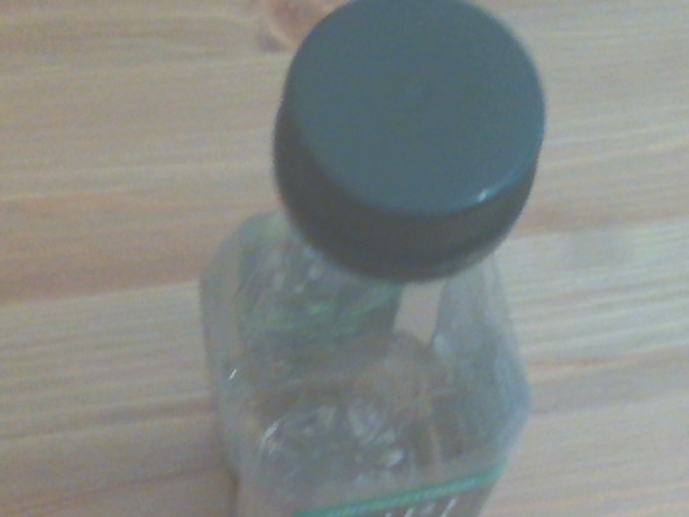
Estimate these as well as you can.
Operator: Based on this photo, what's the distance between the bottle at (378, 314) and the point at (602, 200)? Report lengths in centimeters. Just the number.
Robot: 21.0
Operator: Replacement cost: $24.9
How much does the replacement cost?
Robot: $24.9
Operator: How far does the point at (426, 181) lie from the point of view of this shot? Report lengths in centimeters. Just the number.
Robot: 16.3
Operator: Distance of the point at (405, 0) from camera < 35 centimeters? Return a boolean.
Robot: true
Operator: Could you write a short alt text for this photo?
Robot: A clear bottle with a dark cap, seen from above on a wooden surface.
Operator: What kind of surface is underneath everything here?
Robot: It is a light wooden surface with visible grain.
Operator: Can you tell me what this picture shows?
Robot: The slightly blurry picture looks down on a clear, angular bottle with a dark round cap and a label with a green edge, standing on light wood.
